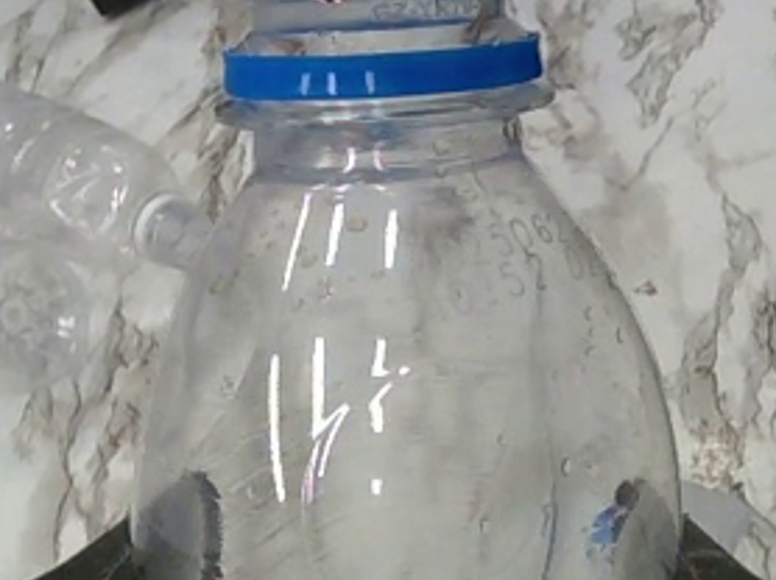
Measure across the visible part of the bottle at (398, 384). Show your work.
Real size ~ 5.0 cm
Endpoints: (157, 384), (657, 384)
Apparent size = 657 - 157 = 500 px
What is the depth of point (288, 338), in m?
0.095
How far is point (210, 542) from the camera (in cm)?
9.8
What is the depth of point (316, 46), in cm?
9.1
